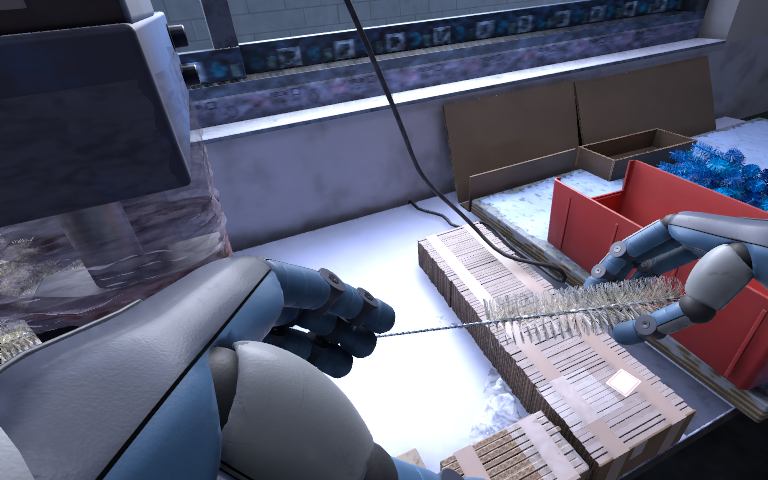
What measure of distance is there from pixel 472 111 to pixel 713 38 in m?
0.77

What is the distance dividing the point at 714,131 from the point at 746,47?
306mm

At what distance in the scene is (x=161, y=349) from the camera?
66 millimetres

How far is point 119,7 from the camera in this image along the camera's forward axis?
14.0 cm

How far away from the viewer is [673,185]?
1.841 ft

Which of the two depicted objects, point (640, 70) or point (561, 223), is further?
point (640, 70)

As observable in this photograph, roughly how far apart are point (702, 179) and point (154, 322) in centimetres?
85.9

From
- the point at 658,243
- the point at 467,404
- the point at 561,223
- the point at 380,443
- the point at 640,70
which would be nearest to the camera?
the point at 658,243

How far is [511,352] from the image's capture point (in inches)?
17.00

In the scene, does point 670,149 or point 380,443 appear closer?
point 380,443

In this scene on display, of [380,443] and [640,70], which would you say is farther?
[640,70]

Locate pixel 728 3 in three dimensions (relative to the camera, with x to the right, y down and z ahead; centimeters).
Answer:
(86.2, -59.2, 98.9)

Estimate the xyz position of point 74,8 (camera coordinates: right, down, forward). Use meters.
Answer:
(-0.106, -0.079, 0.135)

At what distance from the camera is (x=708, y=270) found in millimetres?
234

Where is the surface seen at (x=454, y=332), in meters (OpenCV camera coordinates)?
(0.094, 0.124, 0.529)

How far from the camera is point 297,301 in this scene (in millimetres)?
134

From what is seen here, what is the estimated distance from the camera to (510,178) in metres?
0.80

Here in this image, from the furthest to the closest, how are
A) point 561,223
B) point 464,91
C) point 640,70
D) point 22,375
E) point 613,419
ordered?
point 640,70
point 464,91
point 561,223
point 613,419
point 22,375

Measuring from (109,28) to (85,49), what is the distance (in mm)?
11

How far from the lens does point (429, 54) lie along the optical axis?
79.5 centimetres

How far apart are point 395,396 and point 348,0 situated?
0.41 meters

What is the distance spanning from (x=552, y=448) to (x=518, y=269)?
255 millimetres

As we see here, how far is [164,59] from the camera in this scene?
0.22 m
